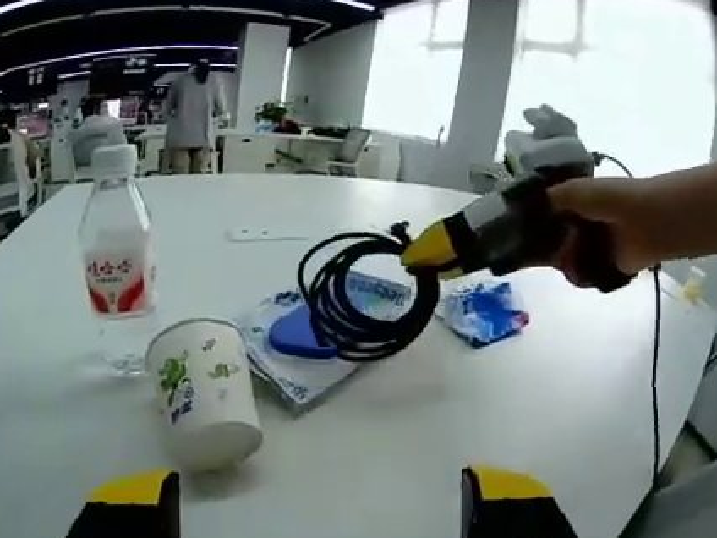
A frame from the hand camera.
What's the camera's distance to the tabletop at (x=327, y=506)? Answer in meters.
Answer:
0.177 metres.
Where along the depth axis is the surface at (x=317, y=254), counting from the camera? Answer in meters.
Answer:
0.528 metres.
Which is further off, the surface at (x=51, y=281) or the surface at (x=506, y=230)?
Answer:
The surface at (x=51, y=281).
what is distance of the surface at (x=371, y=467) to the camera
Answer in meters.
Answer:
0.210 metres.
